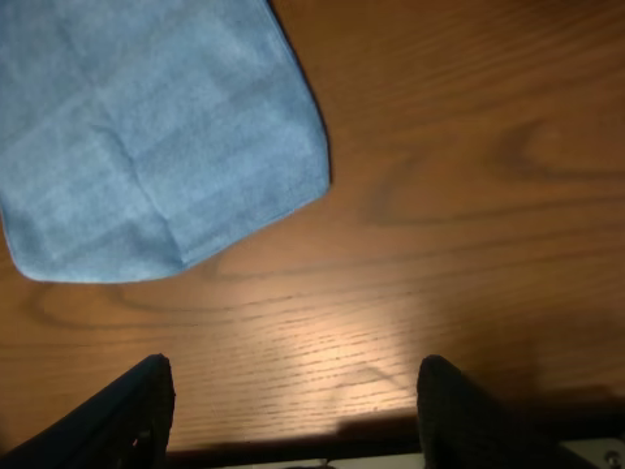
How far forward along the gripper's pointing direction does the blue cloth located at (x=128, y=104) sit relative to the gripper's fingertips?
27.1 cm forward.
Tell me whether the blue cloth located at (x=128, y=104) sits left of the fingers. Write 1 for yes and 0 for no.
1
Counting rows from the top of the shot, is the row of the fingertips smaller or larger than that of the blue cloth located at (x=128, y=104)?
Larger.
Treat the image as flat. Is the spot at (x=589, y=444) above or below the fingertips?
Below.
